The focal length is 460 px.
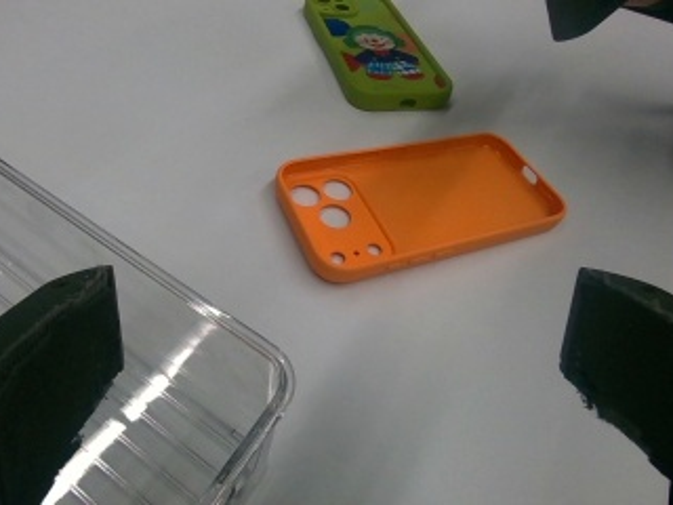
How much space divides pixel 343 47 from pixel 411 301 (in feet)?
0.68

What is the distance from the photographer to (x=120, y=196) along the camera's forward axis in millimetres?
218

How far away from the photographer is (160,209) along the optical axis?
0.22m

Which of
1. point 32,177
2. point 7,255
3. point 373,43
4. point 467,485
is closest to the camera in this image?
point 467,485

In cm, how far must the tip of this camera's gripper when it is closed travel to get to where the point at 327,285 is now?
9.6

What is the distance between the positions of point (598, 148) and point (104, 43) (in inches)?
13.56

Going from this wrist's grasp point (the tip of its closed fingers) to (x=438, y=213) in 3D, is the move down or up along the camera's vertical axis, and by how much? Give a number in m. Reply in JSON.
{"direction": "up", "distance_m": 0.027}

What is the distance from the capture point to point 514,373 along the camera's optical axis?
0.20 m

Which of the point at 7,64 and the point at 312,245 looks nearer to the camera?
the point at 312,245

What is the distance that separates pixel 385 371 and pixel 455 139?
6.31 inches

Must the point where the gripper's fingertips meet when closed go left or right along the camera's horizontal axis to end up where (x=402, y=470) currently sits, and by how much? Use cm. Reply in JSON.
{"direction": "right", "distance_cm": 2.2}

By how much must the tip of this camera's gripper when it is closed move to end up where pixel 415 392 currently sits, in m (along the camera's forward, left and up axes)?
(0.071, -0.030, -0.049)

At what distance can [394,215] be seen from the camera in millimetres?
242

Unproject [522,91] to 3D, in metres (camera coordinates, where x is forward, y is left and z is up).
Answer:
(0.351, -0.138, 0.120)

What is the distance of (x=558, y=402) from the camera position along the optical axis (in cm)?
19.3

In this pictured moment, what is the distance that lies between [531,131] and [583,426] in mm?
202

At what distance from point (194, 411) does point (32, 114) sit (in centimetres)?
20.0

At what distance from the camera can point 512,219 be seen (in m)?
0.26

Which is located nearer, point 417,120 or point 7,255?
point 7,255

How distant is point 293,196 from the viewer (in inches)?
9.39

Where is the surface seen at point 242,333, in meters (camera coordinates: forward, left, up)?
(0.185, 0.039, -0.033)

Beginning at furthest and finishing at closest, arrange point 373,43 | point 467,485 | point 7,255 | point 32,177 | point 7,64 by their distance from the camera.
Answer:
point 373,43 > point 7,64 > point 32,177 > point 7,255 > point 467,485

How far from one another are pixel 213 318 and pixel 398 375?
7.9 centimetres

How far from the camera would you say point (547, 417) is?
0.617ft

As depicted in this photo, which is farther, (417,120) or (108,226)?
(417,120)

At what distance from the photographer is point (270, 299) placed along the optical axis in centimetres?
19.8

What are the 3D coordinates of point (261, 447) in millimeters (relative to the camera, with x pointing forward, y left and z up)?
(158, 26, -68)
